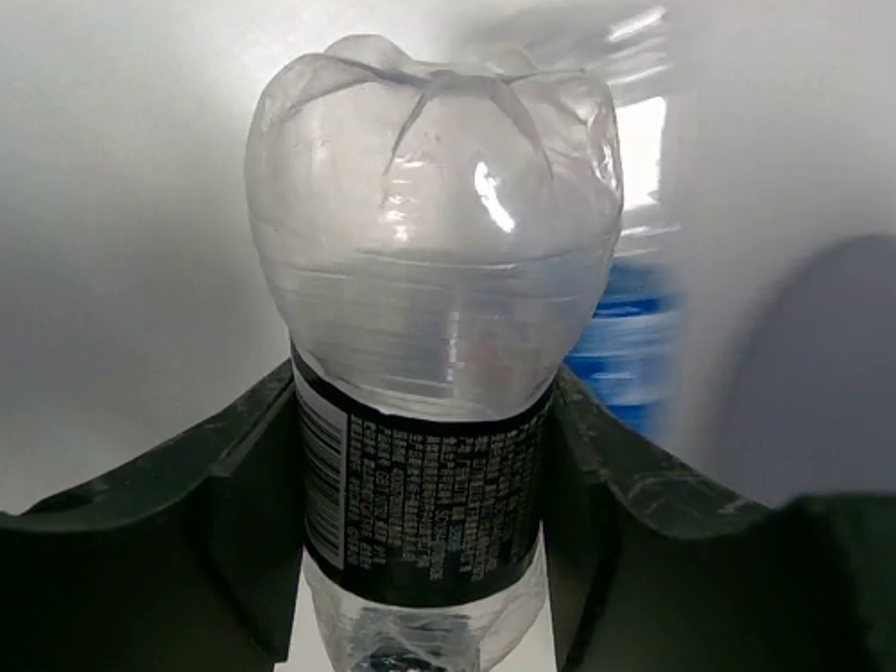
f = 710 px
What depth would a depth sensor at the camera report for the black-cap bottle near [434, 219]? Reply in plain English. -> 4.2 inches.
